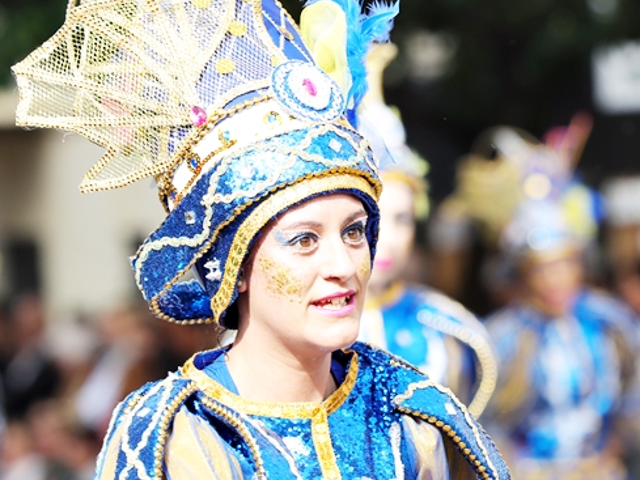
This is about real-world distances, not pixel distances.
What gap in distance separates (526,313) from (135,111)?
898 centimetres

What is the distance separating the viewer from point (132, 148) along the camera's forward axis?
18.4 ft

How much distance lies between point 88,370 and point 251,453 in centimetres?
1932

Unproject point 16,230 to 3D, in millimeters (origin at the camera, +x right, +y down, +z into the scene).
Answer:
(-4270, -129, 46218)

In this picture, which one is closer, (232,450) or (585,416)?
(232,450)

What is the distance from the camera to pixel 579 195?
14376 millimetres

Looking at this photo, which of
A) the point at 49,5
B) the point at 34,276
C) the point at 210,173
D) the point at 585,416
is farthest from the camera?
the point at 34,276

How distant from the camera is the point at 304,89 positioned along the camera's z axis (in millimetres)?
5523

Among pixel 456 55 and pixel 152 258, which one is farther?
pixel 456 55

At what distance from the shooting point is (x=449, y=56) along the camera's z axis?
23.3 meters

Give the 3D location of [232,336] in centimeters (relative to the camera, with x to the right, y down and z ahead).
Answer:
(-17, 19, 640)

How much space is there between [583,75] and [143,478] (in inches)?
803

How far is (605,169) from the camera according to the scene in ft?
106

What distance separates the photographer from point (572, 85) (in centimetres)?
2674

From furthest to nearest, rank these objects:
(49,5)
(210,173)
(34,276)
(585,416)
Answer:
(34,276), (49,5), (585,416), (210,173)

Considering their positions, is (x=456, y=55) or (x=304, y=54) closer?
(x=304, y=54)

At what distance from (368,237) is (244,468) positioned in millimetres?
568

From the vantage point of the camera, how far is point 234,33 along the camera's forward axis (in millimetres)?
5592

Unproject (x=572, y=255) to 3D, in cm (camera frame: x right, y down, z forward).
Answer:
(109, 7, 1425)

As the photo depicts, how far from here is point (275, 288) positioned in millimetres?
5487

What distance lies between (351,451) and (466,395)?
4768mm

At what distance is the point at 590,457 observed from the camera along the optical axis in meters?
14.3

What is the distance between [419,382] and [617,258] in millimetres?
24818
